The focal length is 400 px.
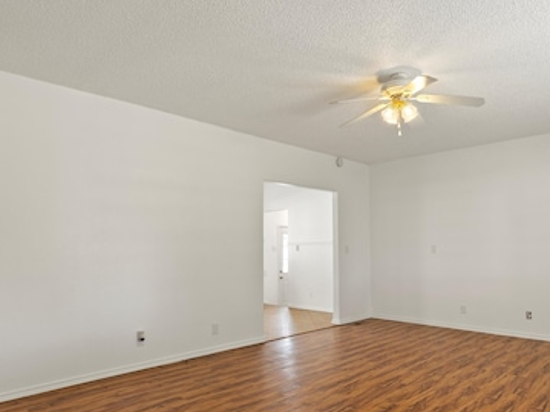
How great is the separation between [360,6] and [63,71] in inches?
96.3

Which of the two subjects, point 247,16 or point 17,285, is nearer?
point 247,16

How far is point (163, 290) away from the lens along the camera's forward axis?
4.29 metres

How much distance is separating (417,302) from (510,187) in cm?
222

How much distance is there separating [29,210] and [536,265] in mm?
5959

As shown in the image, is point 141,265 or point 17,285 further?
point 141,265

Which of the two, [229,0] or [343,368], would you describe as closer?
[229,0]

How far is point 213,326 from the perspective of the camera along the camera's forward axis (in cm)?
469

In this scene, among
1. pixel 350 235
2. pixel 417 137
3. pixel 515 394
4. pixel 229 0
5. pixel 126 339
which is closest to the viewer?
pixel 229 0

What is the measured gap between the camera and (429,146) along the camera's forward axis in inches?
234

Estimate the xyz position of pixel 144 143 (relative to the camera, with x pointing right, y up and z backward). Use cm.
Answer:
(-136, 64, -430)

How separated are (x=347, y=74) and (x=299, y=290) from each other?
603cm

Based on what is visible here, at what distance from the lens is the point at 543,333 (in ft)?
17.0

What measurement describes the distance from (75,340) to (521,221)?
18.5 ft

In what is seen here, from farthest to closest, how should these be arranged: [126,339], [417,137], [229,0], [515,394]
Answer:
1. [417,137]
2. [126,339]
3. [515,394]
4. [229,0]

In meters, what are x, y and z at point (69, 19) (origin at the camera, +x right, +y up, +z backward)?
(-1.31, 1.18, -2.71)

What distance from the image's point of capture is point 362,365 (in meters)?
4.10

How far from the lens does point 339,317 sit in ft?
21.1

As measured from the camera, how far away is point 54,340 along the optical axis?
3.46 m

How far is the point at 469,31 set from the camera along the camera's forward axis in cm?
282

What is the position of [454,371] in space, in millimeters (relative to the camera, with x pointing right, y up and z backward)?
(1787, -1657, -3863)

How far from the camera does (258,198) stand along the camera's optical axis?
5.32 metres

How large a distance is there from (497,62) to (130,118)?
3358 mm
